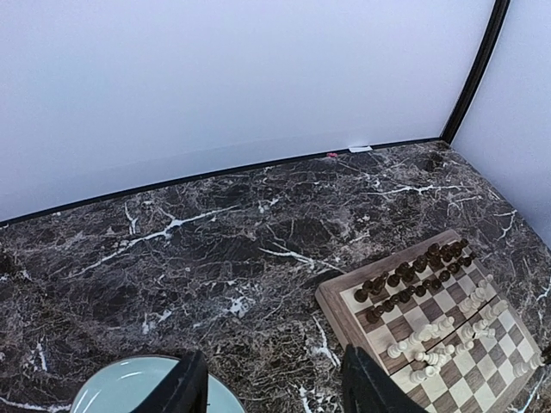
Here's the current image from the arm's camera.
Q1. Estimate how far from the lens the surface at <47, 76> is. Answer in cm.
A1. 29.8

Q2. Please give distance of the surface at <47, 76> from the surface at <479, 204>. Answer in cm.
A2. 84.4

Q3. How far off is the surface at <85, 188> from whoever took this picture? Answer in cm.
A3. 44.5

